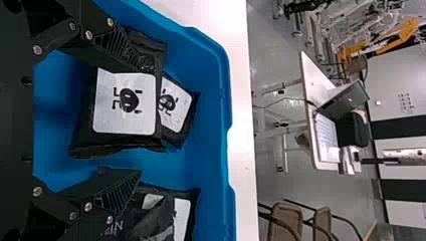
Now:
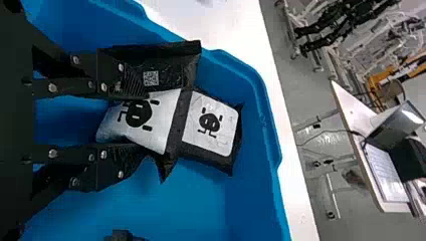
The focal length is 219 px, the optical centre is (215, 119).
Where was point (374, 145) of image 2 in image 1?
[324, 114]
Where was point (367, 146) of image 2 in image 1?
[317, 115]
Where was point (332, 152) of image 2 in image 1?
[291, 116]
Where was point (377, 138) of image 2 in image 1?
[328, 109]
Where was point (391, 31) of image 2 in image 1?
[372, 5]
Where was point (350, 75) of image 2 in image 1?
[325, 44]
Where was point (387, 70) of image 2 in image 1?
[359, 44]
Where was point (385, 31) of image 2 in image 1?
[367, 4]
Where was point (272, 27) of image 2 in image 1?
out of view
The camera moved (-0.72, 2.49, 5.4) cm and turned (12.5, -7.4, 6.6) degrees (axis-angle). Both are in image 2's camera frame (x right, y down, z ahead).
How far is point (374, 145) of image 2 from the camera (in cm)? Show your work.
Match in image 1: (324, 114)
Lens distortion: small
With the camera's turn undone = (324, 114) rotated by (-12.5, 7.4, -6.6) degrees = (365, 148)
Parallax in x = 365 - 374 = -9 px, too small to triangulate
Depth ≈ 99.4 cm
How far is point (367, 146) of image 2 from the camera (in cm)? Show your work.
Match in image 1: (317, 115)
Lens distortion: small
With the camera's turn undone = (317, 115) rotated by (-12.5, 7.4, -6.6) degrees = (357, 150)
Parallax in x = 357 - 367 = -10 px
Pixels from centre = 357 - 215 = 142 px
Depth = (focal length * move right - pixels from centre * move ahead) / parallax = (219 * (-0.72) - 142 * 5.4) / (-10) = (-157.68 - 766.8) / (-10) = -924.48 / (-10) = 92.4 cm
